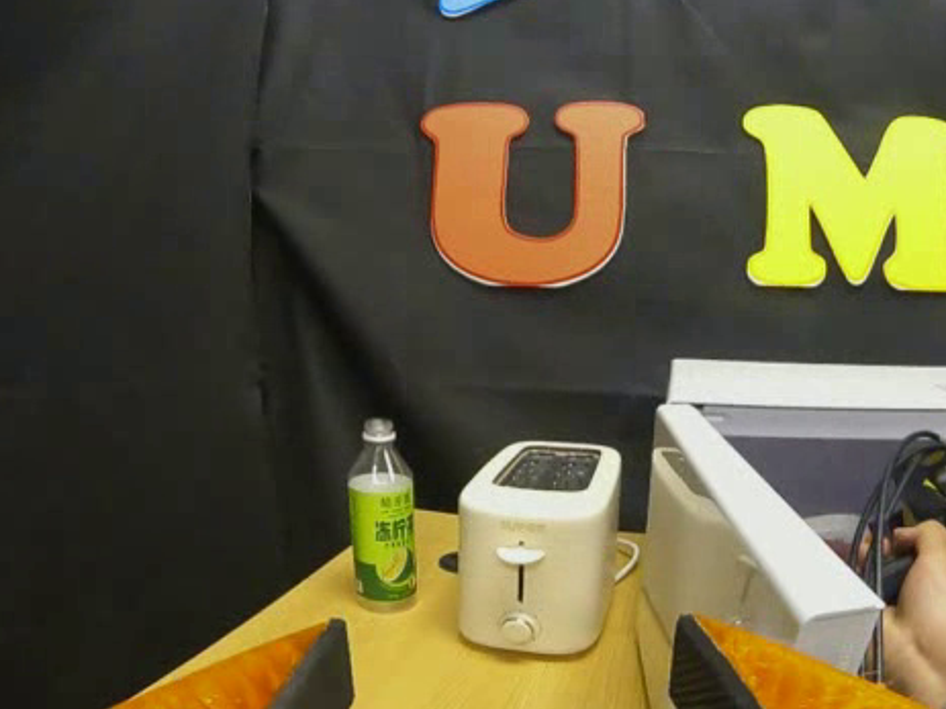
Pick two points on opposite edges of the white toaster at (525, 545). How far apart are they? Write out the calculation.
Actual span ≈ 12.1 cm
Endpoints: (458, 542), (613, 551)
Span in pixels = √((613 − 458)² + (551 − 542)²) = 155 px
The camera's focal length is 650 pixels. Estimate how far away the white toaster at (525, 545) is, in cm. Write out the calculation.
Depth = focal length × actual span / span in pixels = 650 × 12.1 / 155 = 50.7 cm
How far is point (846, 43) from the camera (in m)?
0.776
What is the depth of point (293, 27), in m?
0.846
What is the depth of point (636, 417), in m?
0.850
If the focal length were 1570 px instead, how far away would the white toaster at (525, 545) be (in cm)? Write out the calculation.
Depth = focal length × actual span / span in pixels = 1570 × 12.1 / 155 = 122.6 cm
